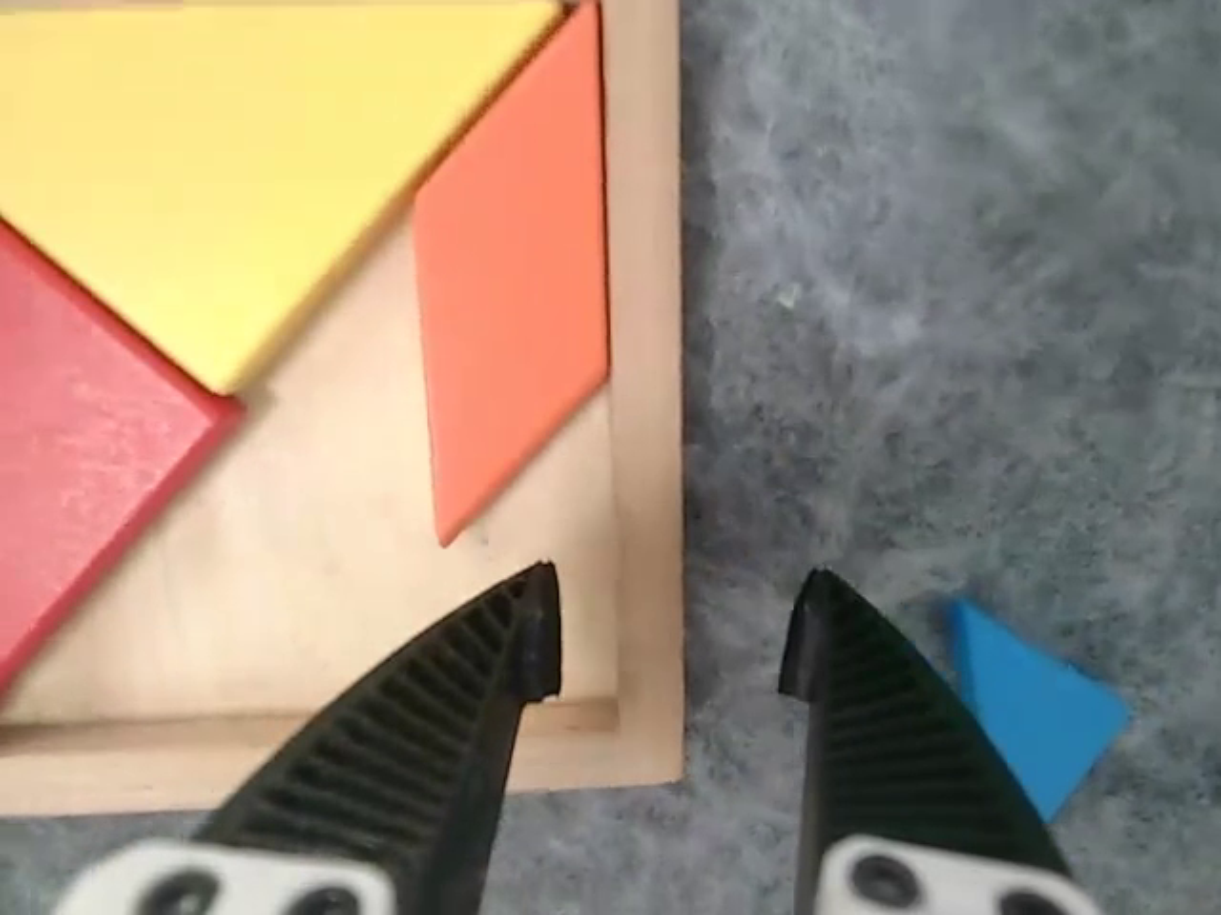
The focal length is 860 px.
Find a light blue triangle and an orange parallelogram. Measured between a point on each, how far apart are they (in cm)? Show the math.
Light blue triangle: at (1031, 708), depth ≈ 13.7 cm
Orange parallelogram: at (517, 286), depth ≈ 11.8 cm
Gap across the image ≈ 10.1 cm
Depth gap = 13.7 − 11.8 = 1.9 cm
Total distance = √(gap across the image² + depth gap²) = √(10.1² + 1.9²) = 10.3 cm
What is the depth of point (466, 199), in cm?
11.5
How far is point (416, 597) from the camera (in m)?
0.133
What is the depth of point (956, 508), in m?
0.136
